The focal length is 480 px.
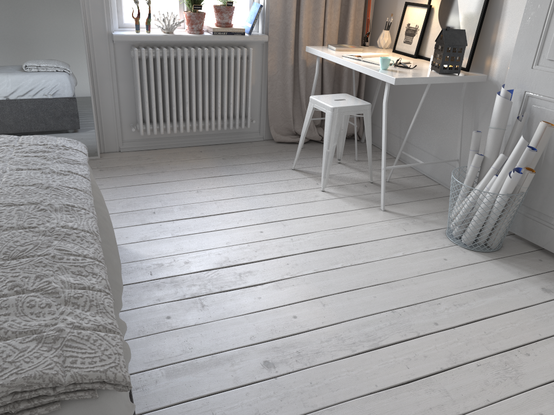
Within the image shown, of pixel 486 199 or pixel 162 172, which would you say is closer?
pixel 486 199

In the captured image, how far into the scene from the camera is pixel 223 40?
3.38m

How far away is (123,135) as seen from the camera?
11.4 ft

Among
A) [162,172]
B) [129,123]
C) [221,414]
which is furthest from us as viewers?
[129,123]

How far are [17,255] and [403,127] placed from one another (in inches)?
118

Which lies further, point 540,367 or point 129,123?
point 129,123

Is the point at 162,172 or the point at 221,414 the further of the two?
the point at 162,172

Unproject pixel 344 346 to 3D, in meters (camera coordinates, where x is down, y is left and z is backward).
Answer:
(0.53, -0.26, -1.81)

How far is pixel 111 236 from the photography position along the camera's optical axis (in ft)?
5.07

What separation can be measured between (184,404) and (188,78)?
241cm

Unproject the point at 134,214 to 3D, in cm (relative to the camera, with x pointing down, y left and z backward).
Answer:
(5, 78, -265)

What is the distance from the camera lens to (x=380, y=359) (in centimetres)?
176

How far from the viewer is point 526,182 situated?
2310 millimetres

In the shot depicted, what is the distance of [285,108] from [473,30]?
4.85 feet

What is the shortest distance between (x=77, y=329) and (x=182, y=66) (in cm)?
272

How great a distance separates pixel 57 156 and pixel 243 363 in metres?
1.02

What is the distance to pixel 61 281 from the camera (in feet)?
3.60

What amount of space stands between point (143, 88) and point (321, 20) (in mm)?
1383

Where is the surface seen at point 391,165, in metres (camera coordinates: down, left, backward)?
(-0.30, -0.85, -3.56)

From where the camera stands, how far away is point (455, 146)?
3.13 metres

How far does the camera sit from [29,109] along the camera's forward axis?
121 inches

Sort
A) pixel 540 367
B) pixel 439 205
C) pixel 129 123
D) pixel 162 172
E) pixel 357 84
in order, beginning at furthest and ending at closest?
pixel 357 84, pixel 129 123, pixel 162 172, pixel 439 205, pixel 540 367

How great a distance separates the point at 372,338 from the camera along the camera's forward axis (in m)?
1.85
